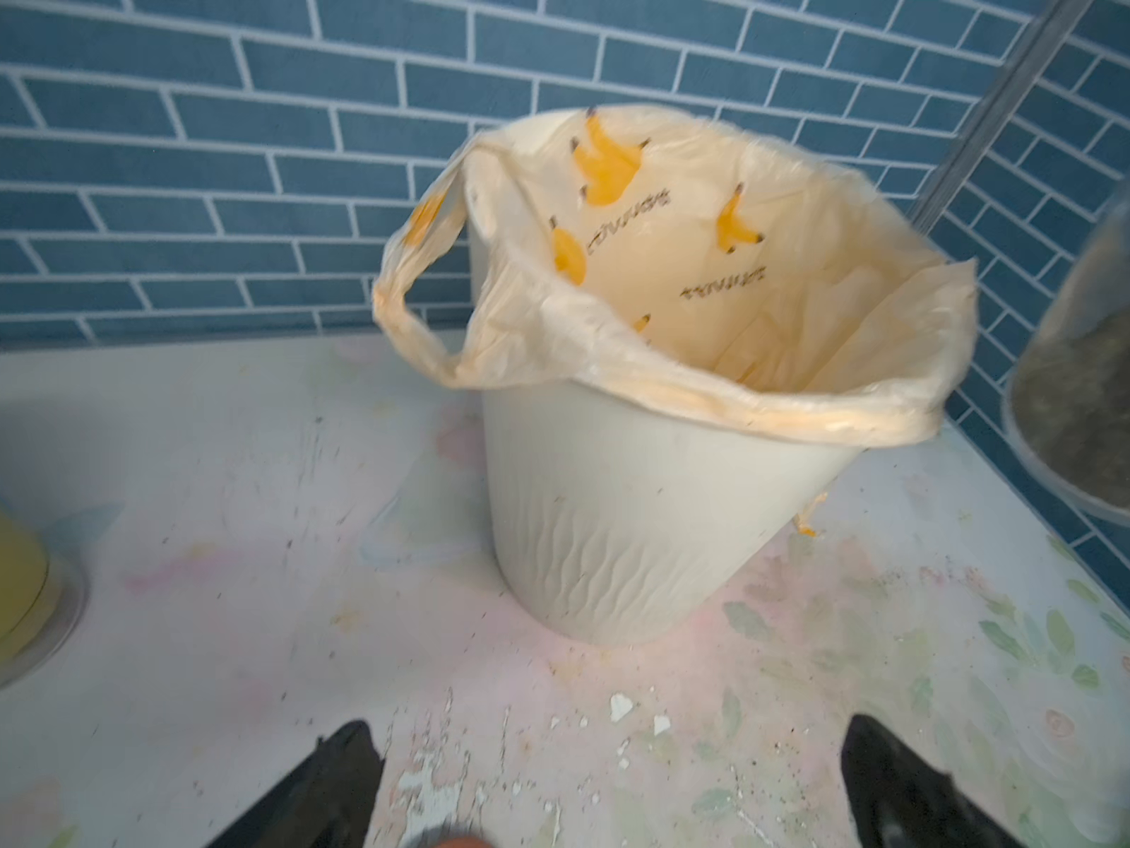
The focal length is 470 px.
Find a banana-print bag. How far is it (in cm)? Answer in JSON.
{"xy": [709, 275], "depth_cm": 40.3}
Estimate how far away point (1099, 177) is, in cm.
58.7
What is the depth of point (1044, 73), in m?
0.621
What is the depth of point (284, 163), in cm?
43.9
